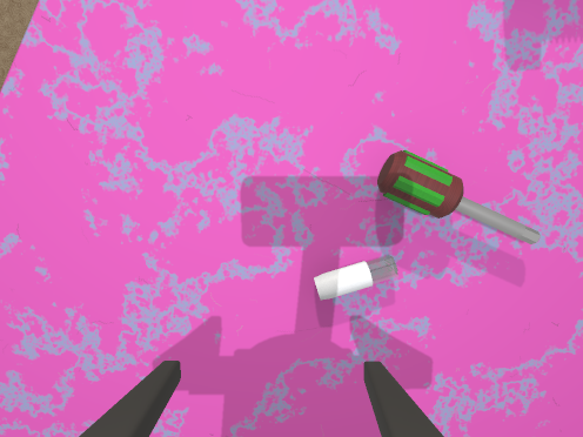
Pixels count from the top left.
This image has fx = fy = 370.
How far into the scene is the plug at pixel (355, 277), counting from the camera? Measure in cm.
Approximately 20.5 centimetres.
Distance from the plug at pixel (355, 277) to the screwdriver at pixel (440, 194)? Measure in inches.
Approximately 2.4 inches.
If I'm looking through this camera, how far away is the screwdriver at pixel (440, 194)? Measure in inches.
Approximately 7.4 inches.
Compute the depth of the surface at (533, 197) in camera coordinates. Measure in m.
Approximately 0.215 metres.
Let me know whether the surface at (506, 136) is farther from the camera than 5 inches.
Yes.
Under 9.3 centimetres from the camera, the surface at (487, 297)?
No.
